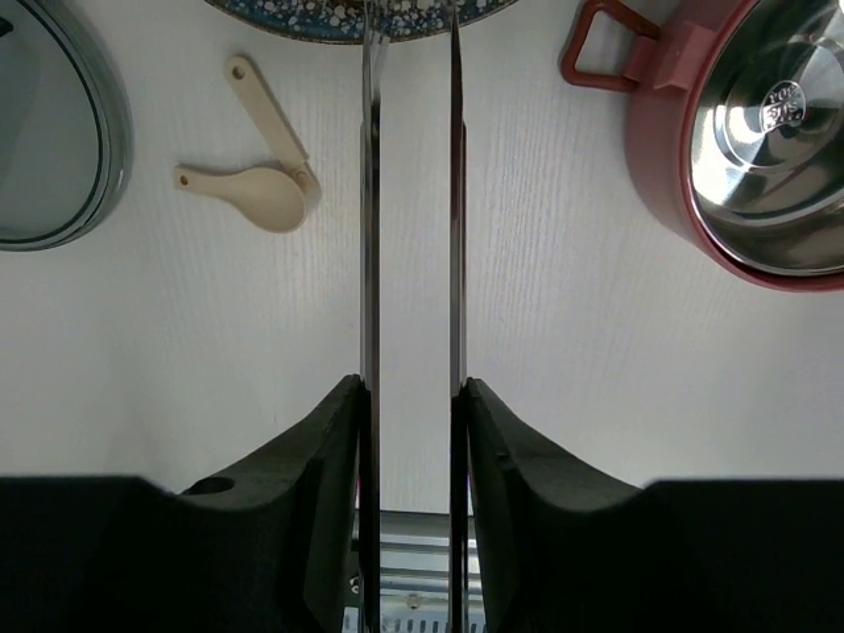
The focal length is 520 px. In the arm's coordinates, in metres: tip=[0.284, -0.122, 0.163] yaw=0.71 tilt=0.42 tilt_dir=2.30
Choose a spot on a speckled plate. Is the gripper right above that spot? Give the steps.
Speckled plate: at (314, 20)
Where the gripper would land: (423, 237)
Gap right in the picture ≈ -0.049 m
Gap up in the picture ≈ 0.104 m
Picture right, in the arm's axes = (cos(yaw), sin(yaw)) = (cos(0.71), sin(0.71)) = (0.758, 0.652)
Picture up, in the arm's axes = (-sin(yaw), cos(yaw)) = (-0.652, 0.758)
Move = gap right × picture right + gap up × picture up = -0.049 × (0.758, 0.652) + 0.104 × (-0.652, 0.758) = (-0.105, 0.047) m
Target = tip + move = (0.284, -0.122) + (-0.105, 0.047) = (0.179, -0.075) m
Distance to move = √((-0.105)² + 0.047²) = 0.115 m
Lined up (within 0.02 m)? 0.115 ≥ 0.02, so no
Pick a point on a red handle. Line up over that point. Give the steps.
Red handle: at (616, 85)
Where the gripper would land: (423, 237)
Gap right in the picture ≈ 0.092 m
Gap up in the picture ≈ 0.079 m
Picture right, in the arm's axes = (cos(yaw), sin(yaw)) = (cos(0.71), sin(0.71)) = (0.758, 0.652)
Picture up, in the arm's axes = (-sin(yaw), cos(yaw)) = (-0.652, 0.758)
Move = gap right × picture right + gap up × picture up = 0.092 × (0.758, 0.652) + 0.079 × (-0.652, 0.758) = (0.018, 0.120) m
Target = tip + move = (0.284, -0.122) + (0.018, 0.120) = (0.302, -0.002) m
Distance to move = √(0.018² + 0.120²) = 0.121 m
Lined up already (within 0.02 m)? 0.121 ≥ 0.02, so no
